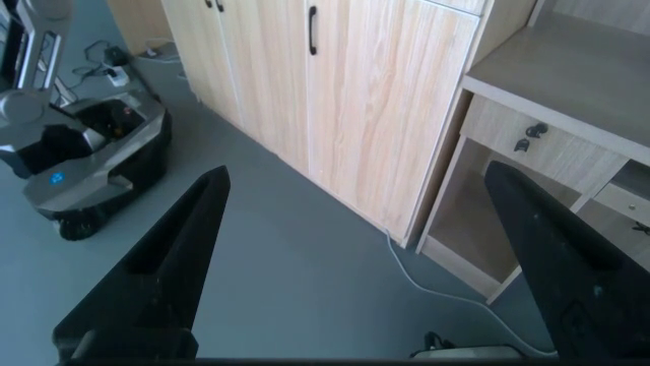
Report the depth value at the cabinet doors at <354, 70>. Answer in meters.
0.799 m.
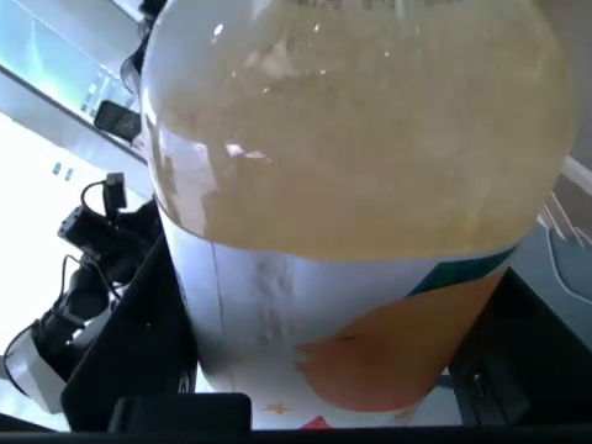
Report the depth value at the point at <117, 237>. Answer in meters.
0.552 m.
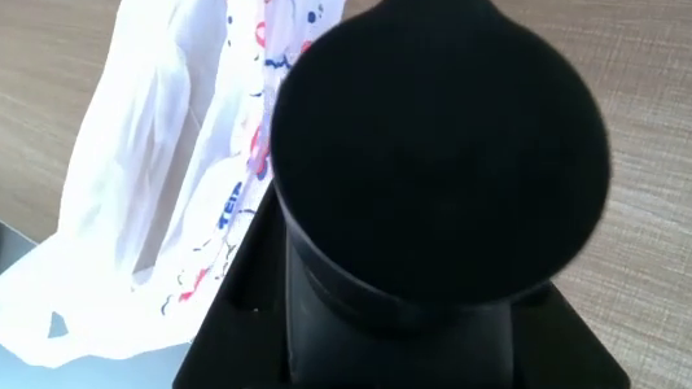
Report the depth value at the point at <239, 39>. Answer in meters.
0.298 m.
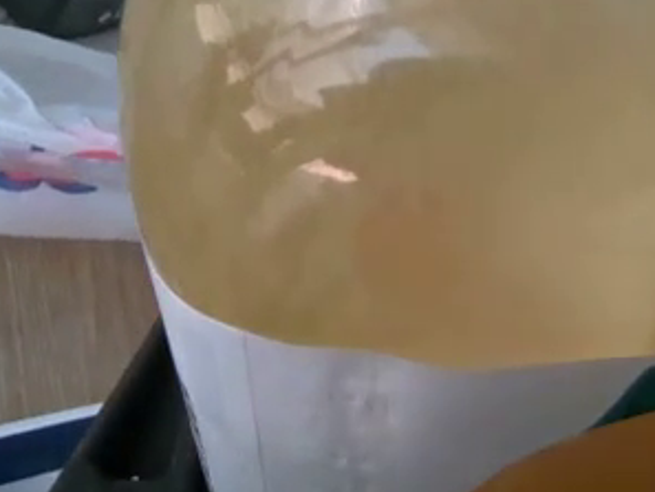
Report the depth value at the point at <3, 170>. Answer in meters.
0.232 m.
